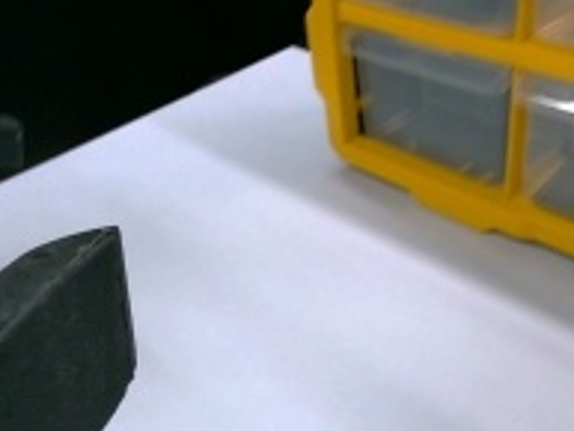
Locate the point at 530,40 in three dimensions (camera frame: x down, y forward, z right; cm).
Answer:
(-8.5, 29.9, 11.8)

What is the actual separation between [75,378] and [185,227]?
1.132 feet

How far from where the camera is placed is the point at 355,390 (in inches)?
11.87

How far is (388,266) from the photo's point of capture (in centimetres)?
36.7

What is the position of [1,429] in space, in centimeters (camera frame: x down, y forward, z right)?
(2.2, 7.0, -2.9)

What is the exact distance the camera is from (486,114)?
1.136 feet

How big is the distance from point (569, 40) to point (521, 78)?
3.0 cm

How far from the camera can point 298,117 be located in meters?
0.520

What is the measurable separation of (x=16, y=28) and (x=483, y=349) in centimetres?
115.0

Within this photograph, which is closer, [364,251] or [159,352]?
[159,352]

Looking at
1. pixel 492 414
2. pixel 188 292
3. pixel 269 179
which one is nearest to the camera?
pixel 492 414

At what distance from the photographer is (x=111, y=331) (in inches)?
3.61

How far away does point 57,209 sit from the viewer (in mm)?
462

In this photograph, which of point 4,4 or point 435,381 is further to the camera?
point 4,4

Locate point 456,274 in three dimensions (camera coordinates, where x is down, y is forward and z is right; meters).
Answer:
(0.033, 0.351, 0.095)

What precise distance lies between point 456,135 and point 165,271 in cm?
18.9

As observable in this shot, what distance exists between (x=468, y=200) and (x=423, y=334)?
0.091m

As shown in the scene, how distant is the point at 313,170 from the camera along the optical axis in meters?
0.457

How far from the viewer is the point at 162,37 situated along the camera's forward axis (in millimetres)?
1436

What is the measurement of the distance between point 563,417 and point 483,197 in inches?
5.40

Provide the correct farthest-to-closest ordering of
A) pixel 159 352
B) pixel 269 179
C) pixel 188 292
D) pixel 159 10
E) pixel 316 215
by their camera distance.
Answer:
pixel 159 10, pixel 269 179, pixel 316 215, pixel 188 292, pixel 159 352

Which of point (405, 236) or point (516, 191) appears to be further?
point (405, 236)

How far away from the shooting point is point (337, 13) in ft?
1.255
